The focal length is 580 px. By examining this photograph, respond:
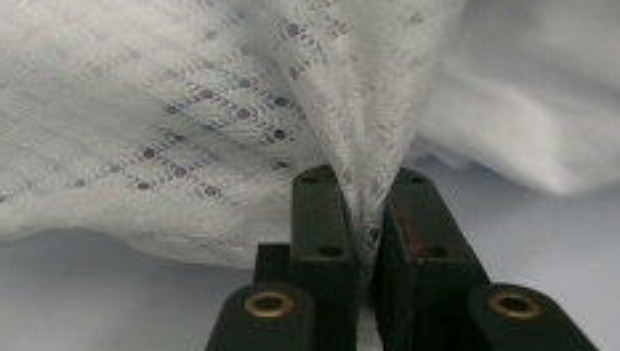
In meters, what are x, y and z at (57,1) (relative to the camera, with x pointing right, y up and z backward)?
(-0.048, 0.033, -0.108)

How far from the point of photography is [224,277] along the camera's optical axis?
0.163m

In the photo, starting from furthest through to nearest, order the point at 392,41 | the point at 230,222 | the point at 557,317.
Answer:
the point at 230,222 → the point at 392,41 → the point at 557,317

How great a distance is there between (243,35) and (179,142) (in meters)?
0.025

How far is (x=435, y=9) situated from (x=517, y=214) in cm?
10.6

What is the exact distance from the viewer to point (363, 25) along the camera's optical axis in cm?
9.2

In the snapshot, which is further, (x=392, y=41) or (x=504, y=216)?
(x=504, y=216)

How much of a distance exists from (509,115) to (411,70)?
0.256 feet

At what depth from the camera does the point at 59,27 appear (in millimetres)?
108

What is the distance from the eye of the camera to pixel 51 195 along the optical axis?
122 millimetres

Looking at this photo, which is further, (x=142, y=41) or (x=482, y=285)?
(x=142, y=41)

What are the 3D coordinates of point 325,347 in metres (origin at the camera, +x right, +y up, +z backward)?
(0.002, -0.023, -0.078)

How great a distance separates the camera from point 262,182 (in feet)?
0.385

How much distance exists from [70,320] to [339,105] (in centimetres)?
10.4

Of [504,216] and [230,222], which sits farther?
[504,216]

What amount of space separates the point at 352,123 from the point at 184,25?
3.8cm

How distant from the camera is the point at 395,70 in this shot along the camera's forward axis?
0.090 meters

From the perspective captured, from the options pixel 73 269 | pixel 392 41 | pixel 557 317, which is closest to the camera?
pixel 557 317

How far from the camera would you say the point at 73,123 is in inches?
4.54

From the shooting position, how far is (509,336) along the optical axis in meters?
0.065

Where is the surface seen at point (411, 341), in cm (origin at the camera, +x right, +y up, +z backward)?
(1.4, -2.2, -7.7)

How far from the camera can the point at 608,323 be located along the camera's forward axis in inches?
6.52

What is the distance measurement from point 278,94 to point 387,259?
37mm
